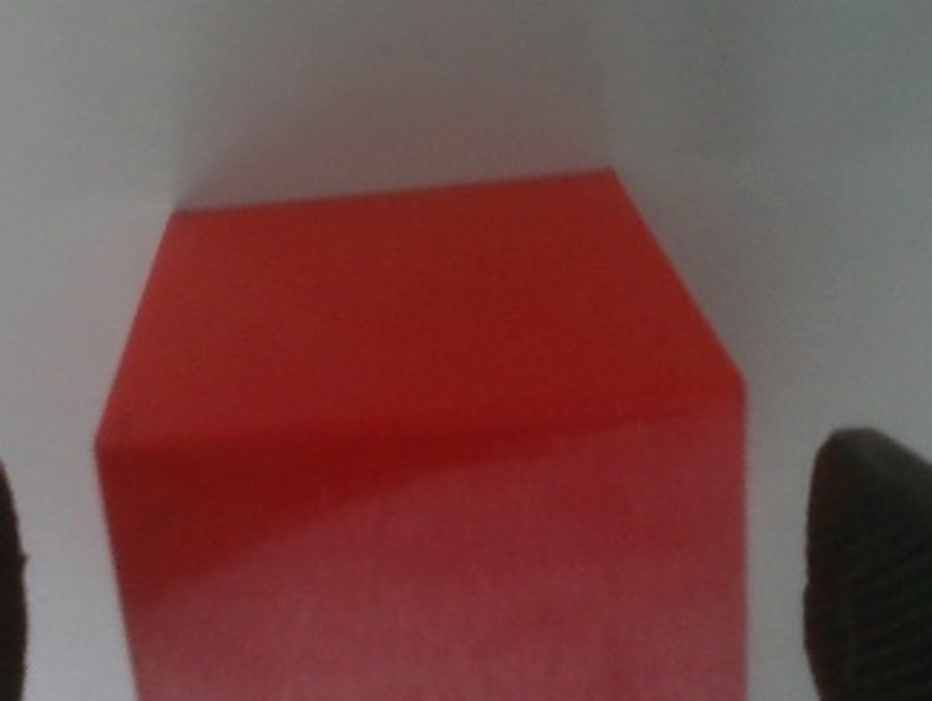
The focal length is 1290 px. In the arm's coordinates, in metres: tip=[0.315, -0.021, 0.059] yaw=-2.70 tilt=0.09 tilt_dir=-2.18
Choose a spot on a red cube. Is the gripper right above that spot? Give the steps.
Red cube: pixel (427, 450)
Going straight down, the gripper lands at: (425, 555)
Offset right in the picture ≈ -0.001 m
Offset up in the picture ≈ 0.021 m
Picture right, in the arm's axes = (cos(yaw), sin(yaw)) = (cos(-2.70), sin(-2.70)) = (-0.904, -0.427)
Picture up, in the arm's axes = (-sin(yaw), cos(yaw)) = (0.427, -0.904)
Move = offset right × picture right + offset up × picture up = -0.001 × (-0.904, -0.427) + 0.021 × (0.427, -0.904) = (0.010, -0.019) m
Goal = tip + move = (0.315, -0.021) + (0.010, -0.019) = (0.325, -0.040) m
Distance to move = √(0.010² + (-0.019)²) = 0.021 m
Lined up (within 0.02 m)? 0.021 ≥ 0.02, so no
